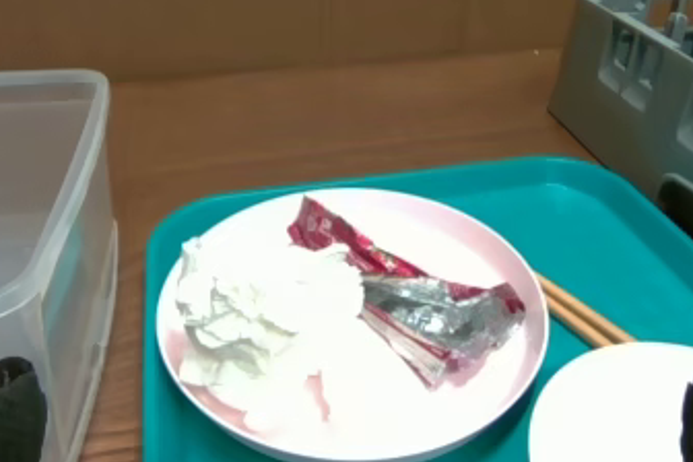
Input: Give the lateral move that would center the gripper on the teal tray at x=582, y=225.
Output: Right 13.5 cm
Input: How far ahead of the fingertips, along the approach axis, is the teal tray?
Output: 28.9 cm
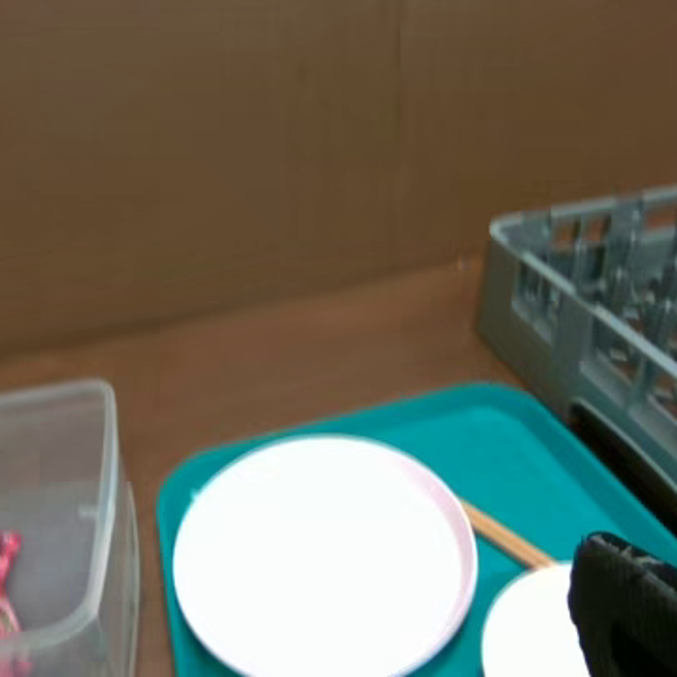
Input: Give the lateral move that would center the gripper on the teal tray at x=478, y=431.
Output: Right 15.4 cm
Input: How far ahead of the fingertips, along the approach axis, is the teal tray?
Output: 32.8 cm
